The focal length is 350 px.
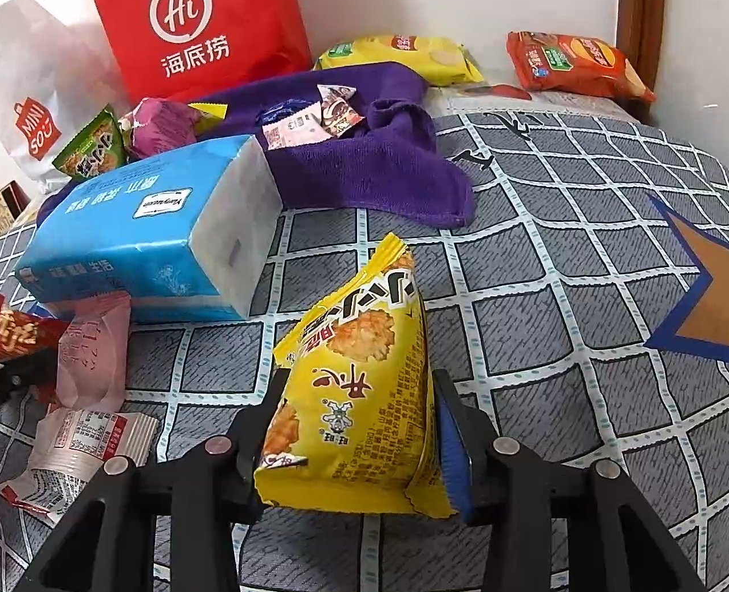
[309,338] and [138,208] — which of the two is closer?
[309,338]

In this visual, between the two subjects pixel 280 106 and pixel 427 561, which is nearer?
pixel 427 561

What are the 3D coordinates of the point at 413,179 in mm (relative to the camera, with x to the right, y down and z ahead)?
(25, -60, 175)

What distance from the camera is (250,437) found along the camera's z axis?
0.257ft

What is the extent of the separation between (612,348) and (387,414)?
0.099m

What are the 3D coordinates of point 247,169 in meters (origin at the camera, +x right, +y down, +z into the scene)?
(-0.056, -0.060, 0.155)

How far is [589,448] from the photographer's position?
0.307ft

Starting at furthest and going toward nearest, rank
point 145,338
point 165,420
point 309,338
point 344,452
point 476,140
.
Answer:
1. point 476,140
2. point 145,338
3. point 165,420
4. point 309,338
5. point 344,452

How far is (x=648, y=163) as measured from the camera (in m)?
0.199

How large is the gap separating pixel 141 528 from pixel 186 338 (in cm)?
10.8

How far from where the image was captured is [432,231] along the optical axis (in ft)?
0.576

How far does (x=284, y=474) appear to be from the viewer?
70 millimetres

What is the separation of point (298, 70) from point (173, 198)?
29.2cm

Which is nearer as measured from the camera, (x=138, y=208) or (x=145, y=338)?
(x=138, y=208)

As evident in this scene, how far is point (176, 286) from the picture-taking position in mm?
130

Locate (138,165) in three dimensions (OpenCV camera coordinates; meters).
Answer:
(-0.127, -0.073, 0.159)

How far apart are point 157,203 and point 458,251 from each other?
0.137 metres

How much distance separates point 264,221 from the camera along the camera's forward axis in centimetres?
17.7

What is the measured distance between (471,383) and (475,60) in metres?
0.455

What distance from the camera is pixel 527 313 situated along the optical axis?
0.134 meters

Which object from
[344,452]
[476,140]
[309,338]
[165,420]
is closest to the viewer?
[344,452]

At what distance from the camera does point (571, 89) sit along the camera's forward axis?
1.018 feet

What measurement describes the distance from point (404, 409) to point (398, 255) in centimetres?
4.8
